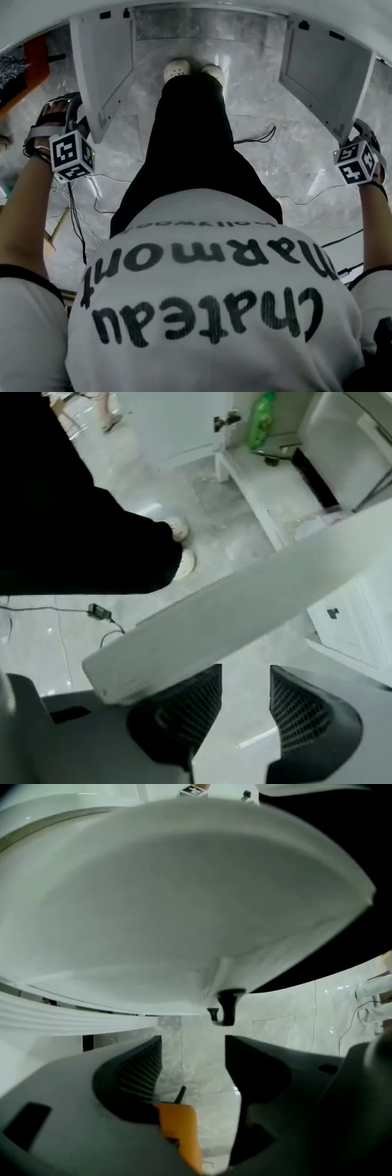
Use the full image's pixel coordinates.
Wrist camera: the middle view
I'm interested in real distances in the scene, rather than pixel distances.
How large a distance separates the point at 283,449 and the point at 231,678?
3.485 ft

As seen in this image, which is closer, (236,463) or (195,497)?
(236,463)

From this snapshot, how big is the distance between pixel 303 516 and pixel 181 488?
0.635 metres

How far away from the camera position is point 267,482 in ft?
1.577

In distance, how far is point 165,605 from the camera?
76.2 centimetres

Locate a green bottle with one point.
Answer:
(263,417)

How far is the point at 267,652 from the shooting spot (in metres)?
0.640

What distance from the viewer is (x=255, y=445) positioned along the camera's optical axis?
47.4 centimetres

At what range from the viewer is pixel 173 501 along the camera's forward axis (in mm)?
792

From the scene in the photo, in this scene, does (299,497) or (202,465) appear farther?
(202,465)

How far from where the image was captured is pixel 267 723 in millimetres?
610

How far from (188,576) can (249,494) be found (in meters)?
0.434

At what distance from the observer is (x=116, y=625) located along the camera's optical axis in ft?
2.674

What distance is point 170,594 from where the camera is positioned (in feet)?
2.492

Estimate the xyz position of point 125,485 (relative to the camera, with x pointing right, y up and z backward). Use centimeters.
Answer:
(-44.9, 59.2, -87.0)

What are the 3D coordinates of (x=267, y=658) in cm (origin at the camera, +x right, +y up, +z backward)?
(31.6, -33.1, -63.8)

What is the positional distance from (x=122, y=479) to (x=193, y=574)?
767 mm

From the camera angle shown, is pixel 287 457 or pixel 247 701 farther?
pixel 247 701
